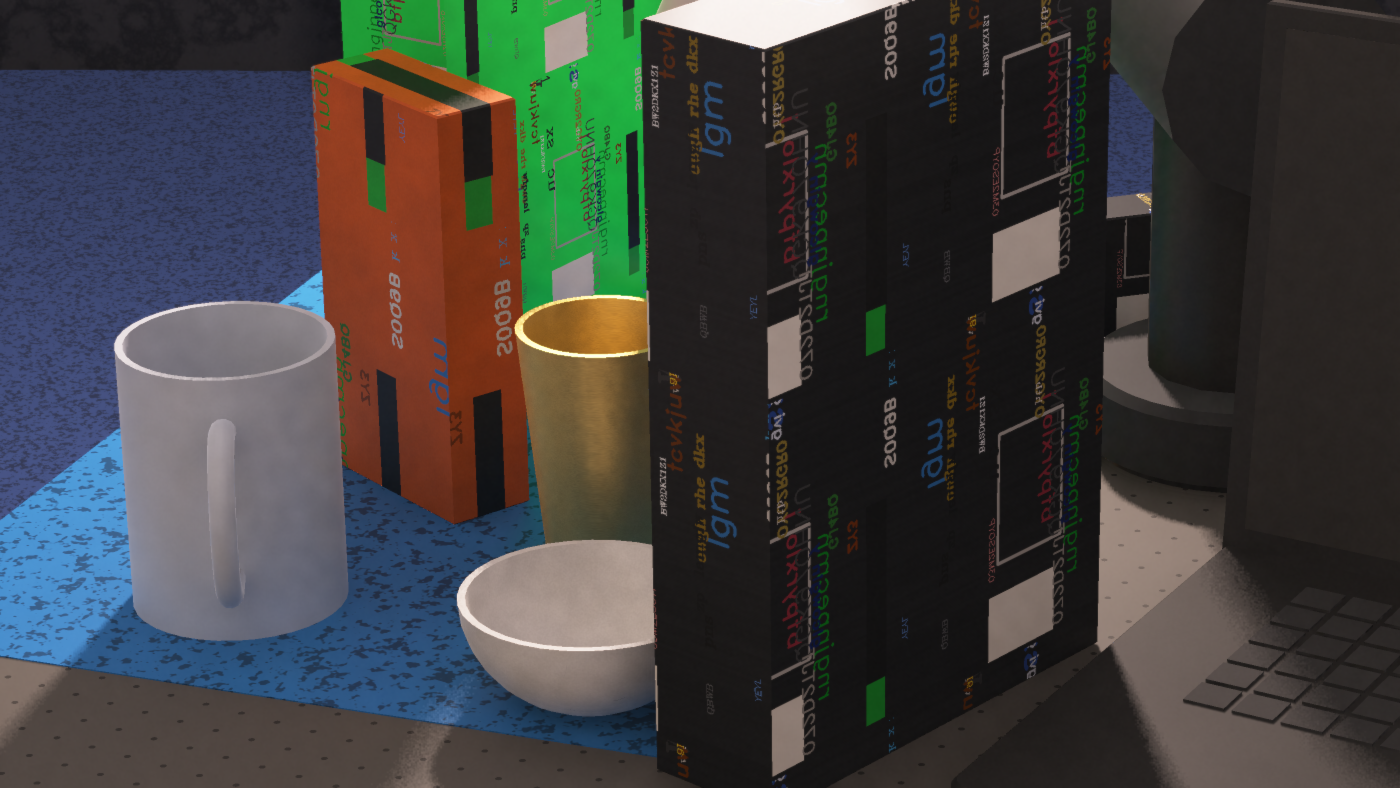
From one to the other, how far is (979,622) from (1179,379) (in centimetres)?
24.8

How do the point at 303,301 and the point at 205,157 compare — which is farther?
the point at 205,157

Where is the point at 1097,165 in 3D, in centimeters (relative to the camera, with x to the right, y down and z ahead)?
(14.3, -8.2, 148.9)

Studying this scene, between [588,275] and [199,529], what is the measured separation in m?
0.321

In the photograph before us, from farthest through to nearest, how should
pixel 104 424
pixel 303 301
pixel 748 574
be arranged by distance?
1. pixel 104 424
2. pixel 303 301
3. pixel 748 574

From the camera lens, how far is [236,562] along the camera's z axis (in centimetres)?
153.1

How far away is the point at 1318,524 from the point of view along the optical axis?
159.6cm

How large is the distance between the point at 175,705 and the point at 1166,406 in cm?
43.2

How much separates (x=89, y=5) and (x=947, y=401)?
3.294 metres

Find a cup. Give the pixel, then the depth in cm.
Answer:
[589,416], 158.7 cm

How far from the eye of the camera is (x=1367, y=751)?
145.3 cm

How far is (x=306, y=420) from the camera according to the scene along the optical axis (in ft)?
5.123

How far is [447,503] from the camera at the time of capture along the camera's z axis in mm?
1676

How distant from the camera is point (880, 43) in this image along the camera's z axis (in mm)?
1379

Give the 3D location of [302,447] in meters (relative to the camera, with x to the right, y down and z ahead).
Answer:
(-0.150, 0.020, 1.563)

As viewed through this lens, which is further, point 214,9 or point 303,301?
point 214,9

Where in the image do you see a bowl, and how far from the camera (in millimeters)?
(566,614), 1561 millimeters

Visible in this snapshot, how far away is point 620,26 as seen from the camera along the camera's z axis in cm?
181.4

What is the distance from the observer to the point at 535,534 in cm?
166.7
